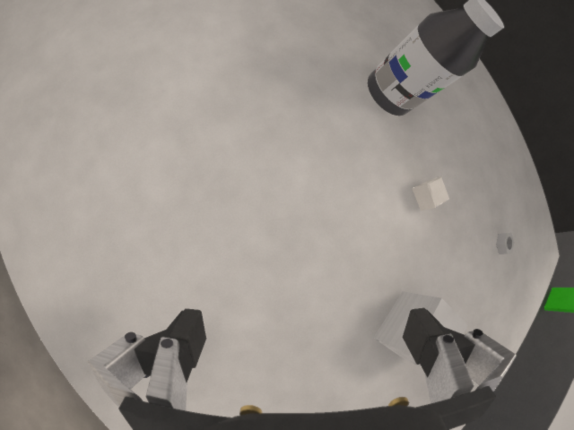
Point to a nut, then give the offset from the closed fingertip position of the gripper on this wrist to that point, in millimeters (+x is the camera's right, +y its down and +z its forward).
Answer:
(502, 244), offset (251, -12, 143)

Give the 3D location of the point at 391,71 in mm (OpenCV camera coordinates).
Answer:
(88, -122, 191)

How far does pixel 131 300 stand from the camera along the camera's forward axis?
6.03 inches

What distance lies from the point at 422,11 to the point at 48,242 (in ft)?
1.746

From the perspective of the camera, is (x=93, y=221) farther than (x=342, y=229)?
No

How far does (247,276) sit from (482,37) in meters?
0.240

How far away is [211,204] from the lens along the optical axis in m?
0.176

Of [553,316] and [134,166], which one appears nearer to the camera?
[134,166]

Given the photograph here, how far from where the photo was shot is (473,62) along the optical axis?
0.456 ft

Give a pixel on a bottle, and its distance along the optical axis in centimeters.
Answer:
(433, 56), 14.9 centimeters

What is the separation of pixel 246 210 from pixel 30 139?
0.197 m

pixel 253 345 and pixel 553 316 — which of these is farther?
pixel 553 316

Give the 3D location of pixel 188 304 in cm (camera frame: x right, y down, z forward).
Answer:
(-6.6, 6.0, 16.4)

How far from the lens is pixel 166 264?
0.536 feet

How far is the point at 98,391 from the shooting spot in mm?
133

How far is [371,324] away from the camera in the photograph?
0.197m

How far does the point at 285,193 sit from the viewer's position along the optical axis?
0.628ft

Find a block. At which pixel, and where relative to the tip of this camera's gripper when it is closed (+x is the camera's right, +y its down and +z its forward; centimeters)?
(399,318), offset (8.0, 3.5, 8.5)

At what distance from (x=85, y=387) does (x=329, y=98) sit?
0.310 meters

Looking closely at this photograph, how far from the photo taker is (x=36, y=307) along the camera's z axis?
12.8 cm
